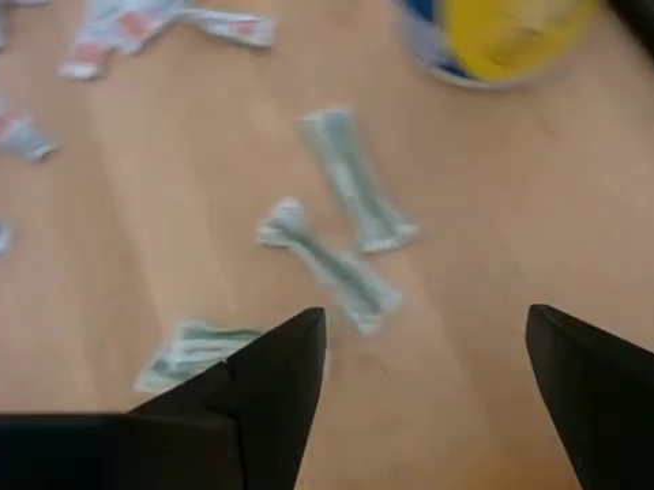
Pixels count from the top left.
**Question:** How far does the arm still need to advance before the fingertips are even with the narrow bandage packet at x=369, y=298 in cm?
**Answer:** 10.5

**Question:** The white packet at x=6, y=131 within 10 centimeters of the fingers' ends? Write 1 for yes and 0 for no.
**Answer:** 0

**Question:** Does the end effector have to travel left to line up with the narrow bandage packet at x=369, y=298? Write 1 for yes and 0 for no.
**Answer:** 1

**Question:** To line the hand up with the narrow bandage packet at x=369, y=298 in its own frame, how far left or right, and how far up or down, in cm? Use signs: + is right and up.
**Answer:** [-1.8, -4.8]

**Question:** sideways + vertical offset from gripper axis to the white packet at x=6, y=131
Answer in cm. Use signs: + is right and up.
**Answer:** [-26.8, 2.5]

